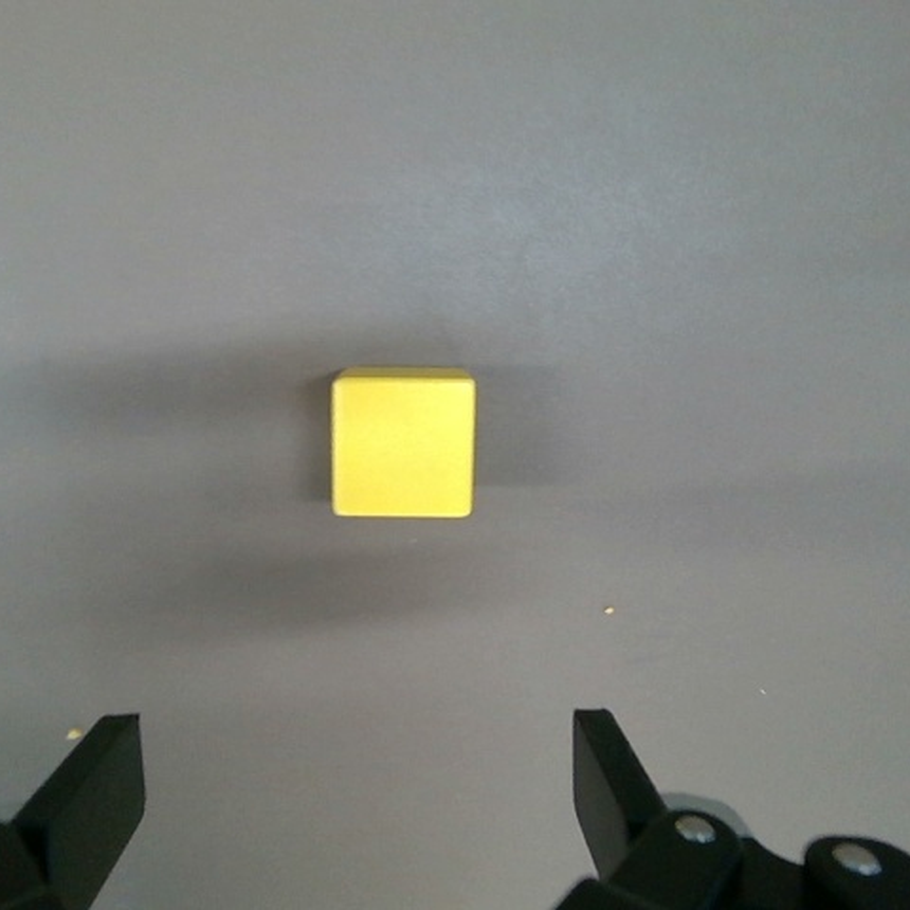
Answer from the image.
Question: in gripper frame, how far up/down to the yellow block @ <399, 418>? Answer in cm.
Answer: Shift 6 cm up.

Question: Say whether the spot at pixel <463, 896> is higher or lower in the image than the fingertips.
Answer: In the image, the spot at pixel <463, 896> appears lower than the fingertips.

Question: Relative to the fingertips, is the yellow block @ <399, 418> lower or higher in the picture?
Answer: In the picture, the yellow block @ <399, 418> appears higher than the fingertips.

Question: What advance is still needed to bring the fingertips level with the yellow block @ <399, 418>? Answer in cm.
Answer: 10 cm or so.

